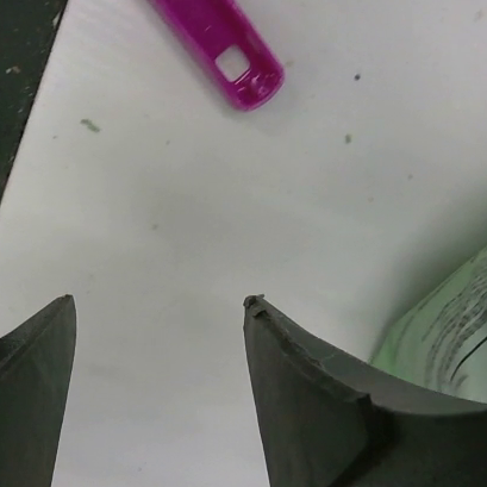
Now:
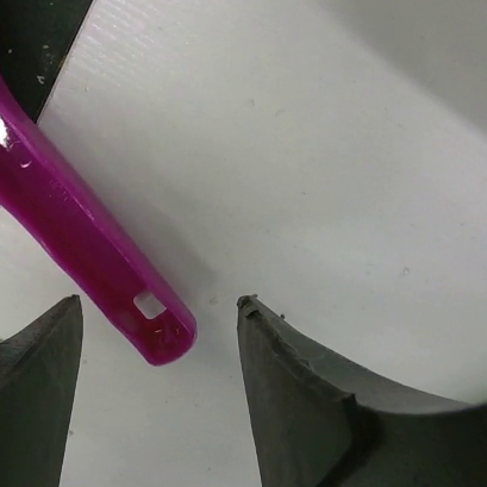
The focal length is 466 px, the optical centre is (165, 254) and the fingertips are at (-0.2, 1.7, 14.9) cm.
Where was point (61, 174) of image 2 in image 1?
out of view
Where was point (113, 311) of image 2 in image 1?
[201, 60]
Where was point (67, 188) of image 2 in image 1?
out of view
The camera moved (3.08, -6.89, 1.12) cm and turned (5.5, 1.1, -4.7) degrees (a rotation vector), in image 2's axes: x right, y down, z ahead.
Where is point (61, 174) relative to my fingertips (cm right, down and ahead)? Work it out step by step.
In image 1: out of view, so can't triangulate
Estimated depth ~ 14.5 cm
Right of the camera = (x - centre x) * depth / focal length = (61 - 165) * 14.5 / 466 = -3.2 cm
Down from the camera = (y - centre y) * depth / focal length = (174 - 254) * 14.5 / 466 = -2.5 cm
From the fingertips = (right, down, depth) - fingertips = (-3.2, -2.5, 14.5) - (-0.2, 1.7, 14.9) = (-3.0, -4.2, -0.4) cm
Between the fingers? no
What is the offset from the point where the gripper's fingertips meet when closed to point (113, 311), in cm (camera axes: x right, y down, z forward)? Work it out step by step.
In image 1: (201, 60)
Lens distortion: small
Corrected for the turn = (201, 60) rotated by (-5.5, -1.1, 4.7) degrees = (204, 114)
Parallax in y = 114 - 311 = -197 px
Pixels from centre = 114 - 254 = -140 px
Depth = (focal length * move down - pixels from centre * move ahead) / parallax = (466 * (-6.89) - (-140) * 1.12) / (-197) = (-3210.74 - (-156.8)) / (-197) = -3053.94 / (-197) = 15.5 cm
Right of the camera = (x - centre x) * depth / focal length = (113 - 165) * 15.5 / 466 = -1.7 cm
Down from the camera = (y - centre y) * depth / focal length = (311 - 254) * 15.5 / 466 = 1.9 cm
From the fingertips = (right, down, depth) - fingertips = (-1.7, 1.9, 15.5) - (-0.2, 1.7, 14.9) = (-1.5, 0.2, 0.6) cm
Between the fingers? yes
